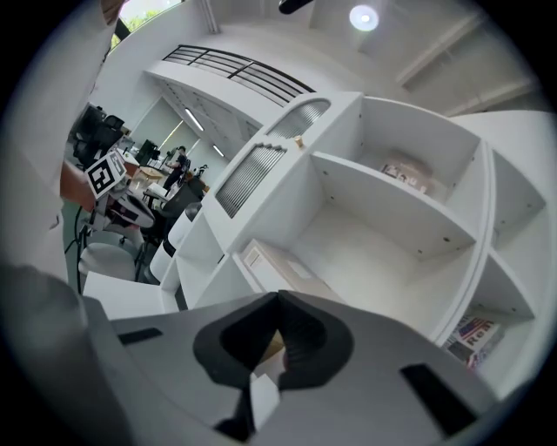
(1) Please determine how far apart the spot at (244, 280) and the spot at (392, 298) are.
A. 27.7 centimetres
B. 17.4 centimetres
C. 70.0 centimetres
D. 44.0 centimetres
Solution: D.
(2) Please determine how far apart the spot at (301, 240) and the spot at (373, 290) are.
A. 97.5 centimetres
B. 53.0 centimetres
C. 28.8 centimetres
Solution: C.
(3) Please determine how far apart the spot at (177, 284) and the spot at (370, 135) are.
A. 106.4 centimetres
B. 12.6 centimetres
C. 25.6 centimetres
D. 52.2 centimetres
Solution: A.
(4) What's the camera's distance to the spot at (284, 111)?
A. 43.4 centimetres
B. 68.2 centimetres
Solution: A.
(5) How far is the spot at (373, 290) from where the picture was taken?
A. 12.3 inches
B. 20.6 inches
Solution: A.
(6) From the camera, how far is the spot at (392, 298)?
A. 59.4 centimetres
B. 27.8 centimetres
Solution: B.
